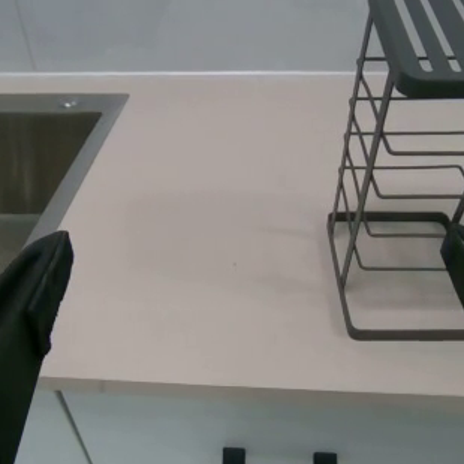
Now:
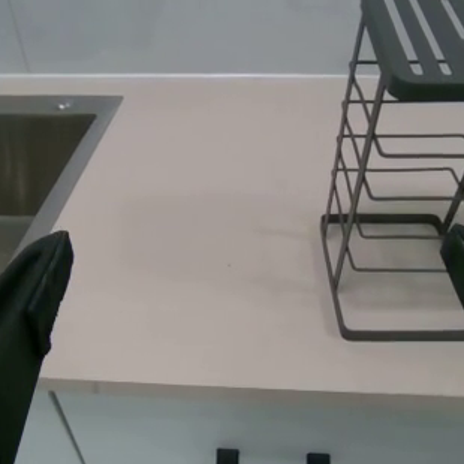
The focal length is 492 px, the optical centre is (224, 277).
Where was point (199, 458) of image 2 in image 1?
[205, 457]
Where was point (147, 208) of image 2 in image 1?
[153, 207]
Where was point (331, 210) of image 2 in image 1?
[338, 208]
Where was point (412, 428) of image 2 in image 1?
[420, 428]
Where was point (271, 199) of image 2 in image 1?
[278, 197]
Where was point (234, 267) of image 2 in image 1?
[240, 265]
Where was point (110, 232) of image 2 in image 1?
[116, 231]
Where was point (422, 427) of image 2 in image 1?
[430, 427]
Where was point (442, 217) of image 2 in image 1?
[450, 216]
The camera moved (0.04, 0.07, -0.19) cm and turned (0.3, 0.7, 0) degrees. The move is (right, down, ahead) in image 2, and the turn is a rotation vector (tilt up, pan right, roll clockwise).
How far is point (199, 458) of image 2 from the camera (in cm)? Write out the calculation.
In image 1: (205, 457)
Lens distortion: small
Without the rotation = (205, 457) rotated by (-0.3, -0.7, 0) degrees = (199, 460)
Shift in y = 460 - 458 = 2 px, too small to triangulate
Estimated depth ≈ 43.4 cm
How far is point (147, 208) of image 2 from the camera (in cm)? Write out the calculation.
In image 1: (153, 207)
Lens distortion: small
Without the rotation = (153, 207) rotated by (-0.3, -0.7, 0) degrees = (147, 210)
Shift in y = 210 - 208 = 2 px, too small to triangulate
Estimated depth ≈ 50.0 cm
